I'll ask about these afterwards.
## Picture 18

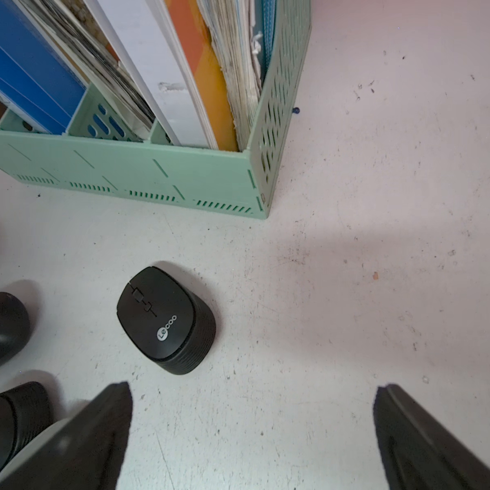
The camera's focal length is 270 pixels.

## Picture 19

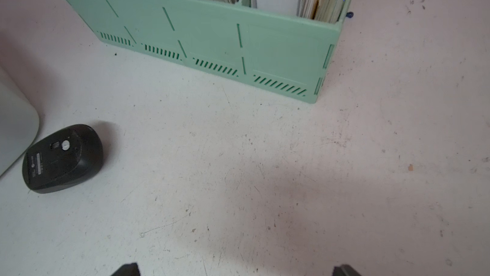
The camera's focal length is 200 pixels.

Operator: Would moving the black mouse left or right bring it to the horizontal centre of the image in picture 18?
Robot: Right.
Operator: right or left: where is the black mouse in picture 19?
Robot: Left.
